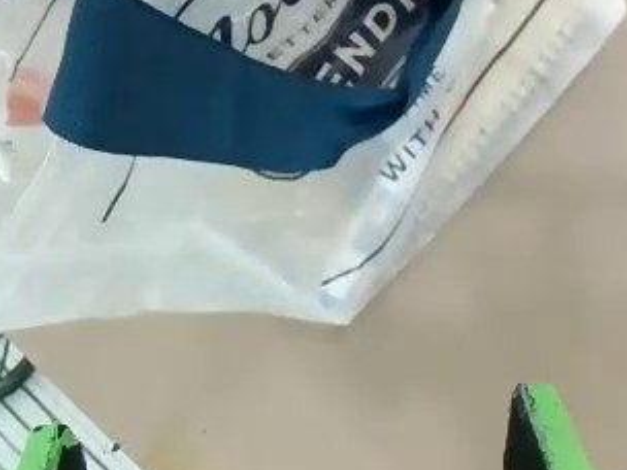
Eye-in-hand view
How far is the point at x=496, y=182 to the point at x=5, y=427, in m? 0.475
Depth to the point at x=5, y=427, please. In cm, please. 62.0
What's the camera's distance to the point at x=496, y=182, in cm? 41.2
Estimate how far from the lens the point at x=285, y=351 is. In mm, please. 443
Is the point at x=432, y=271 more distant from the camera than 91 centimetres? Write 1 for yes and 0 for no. 0
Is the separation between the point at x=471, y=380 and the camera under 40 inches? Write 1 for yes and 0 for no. 1
